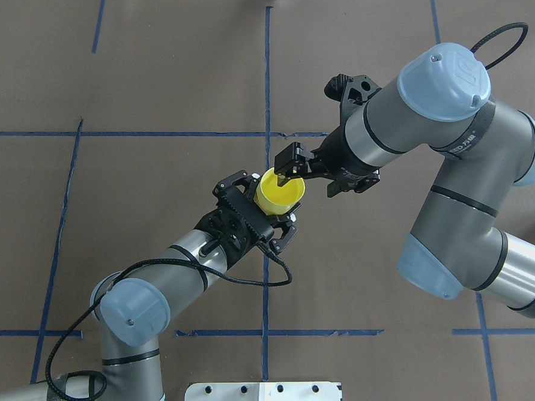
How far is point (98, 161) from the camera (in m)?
0.868
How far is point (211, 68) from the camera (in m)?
0.955
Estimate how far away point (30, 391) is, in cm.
52.3
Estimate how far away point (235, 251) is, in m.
0.555
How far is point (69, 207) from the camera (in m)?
0.834
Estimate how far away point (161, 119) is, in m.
0.904
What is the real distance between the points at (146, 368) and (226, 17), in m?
0.790
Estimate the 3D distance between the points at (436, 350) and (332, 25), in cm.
73.7
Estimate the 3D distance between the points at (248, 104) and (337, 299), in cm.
45.2
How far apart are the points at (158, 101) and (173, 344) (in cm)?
50.4
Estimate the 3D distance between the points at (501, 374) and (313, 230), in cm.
41.2
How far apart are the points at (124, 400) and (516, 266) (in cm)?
49.3
